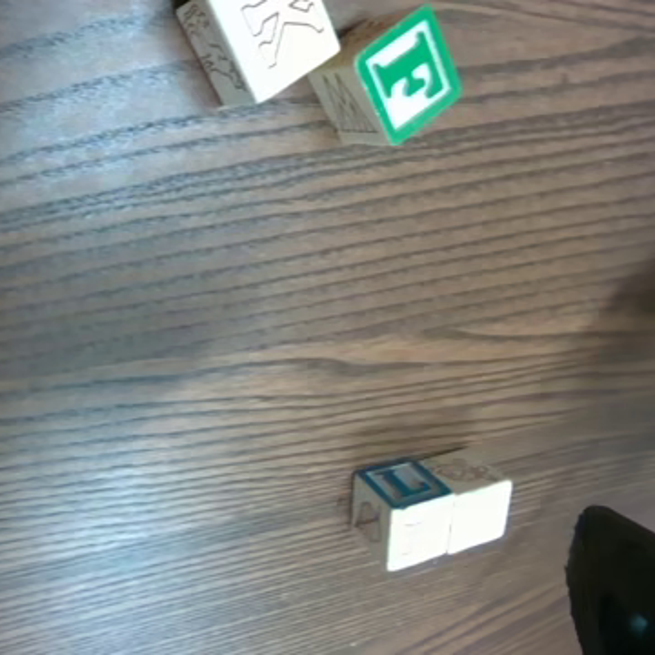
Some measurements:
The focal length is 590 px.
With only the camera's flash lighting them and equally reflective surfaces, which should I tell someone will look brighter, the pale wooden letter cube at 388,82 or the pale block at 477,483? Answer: the pale wooden letter cube
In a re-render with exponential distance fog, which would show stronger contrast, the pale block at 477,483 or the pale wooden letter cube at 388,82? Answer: the pale wooden letter cube
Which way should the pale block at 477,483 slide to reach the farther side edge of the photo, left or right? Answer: left
